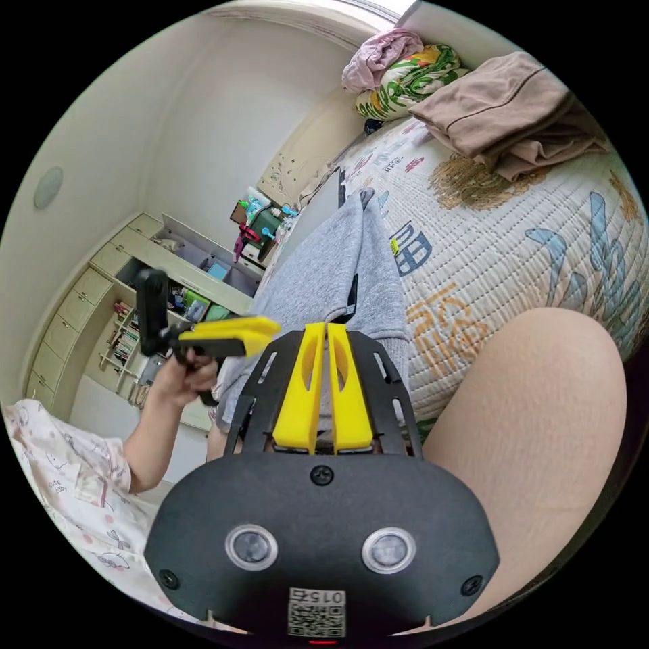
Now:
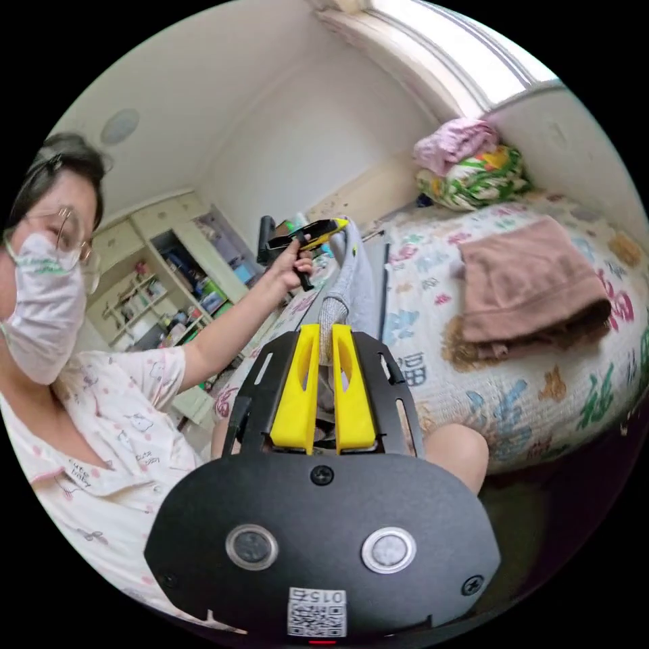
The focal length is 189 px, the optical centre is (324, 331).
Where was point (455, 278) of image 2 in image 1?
[422, 144]
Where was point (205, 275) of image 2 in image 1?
[181, 287]
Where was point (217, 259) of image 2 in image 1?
[188, 268]
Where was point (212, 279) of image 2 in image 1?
[189, 288]
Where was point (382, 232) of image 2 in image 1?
[337, 169]
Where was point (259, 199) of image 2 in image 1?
[206, 188]
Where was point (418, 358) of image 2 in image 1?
[407, 230]
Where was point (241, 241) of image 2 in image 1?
[205, 240]
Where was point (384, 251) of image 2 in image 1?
[339, 176]
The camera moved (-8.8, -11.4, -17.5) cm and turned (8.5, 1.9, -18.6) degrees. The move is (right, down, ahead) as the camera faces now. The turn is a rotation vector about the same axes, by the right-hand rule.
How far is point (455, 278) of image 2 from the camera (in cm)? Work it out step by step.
In image 1: (422, 144)
Lens distortion: too large to triangulate
Depth by eye: about 49.4 cm
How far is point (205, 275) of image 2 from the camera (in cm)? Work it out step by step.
In image 1: (181, 287)
Lens distortion: too large to triangulate
Depth by eye: about 257.8 cm
